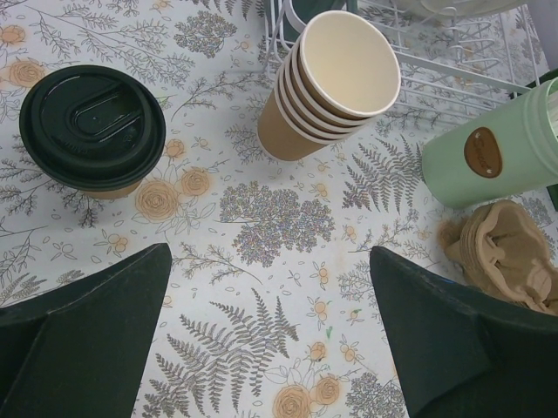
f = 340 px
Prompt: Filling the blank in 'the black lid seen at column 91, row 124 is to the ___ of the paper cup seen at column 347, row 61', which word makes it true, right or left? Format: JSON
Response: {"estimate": "left"}

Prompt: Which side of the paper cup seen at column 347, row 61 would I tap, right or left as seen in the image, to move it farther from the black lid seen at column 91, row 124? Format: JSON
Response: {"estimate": "left"}

